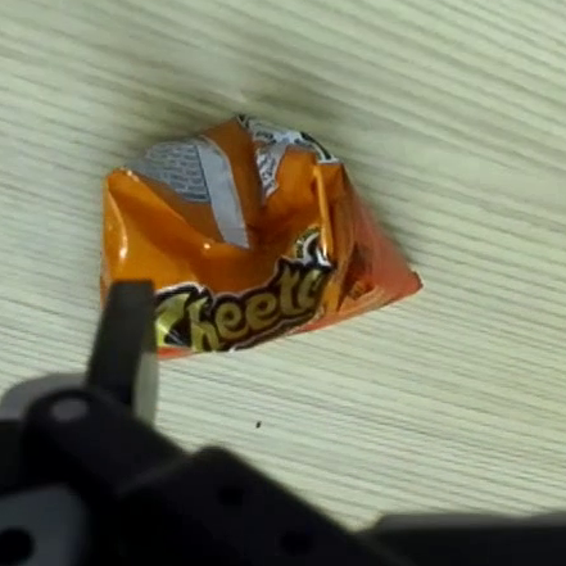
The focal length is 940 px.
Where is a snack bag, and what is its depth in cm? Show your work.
Pixel: (274, 244)
Endpoints: (99, 284), (359, 195)
Size in pixels = √((359 - 99)² + (284 - 195)²) = 275 px
Physical size ≈ 7.9 cm
Distance from the camera = focal length × physical size / size in pixels = 940 × 7.9 / 275 = 27.0 cm
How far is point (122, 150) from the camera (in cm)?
31.1
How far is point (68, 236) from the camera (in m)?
0.32
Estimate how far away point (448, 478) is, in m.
0.39
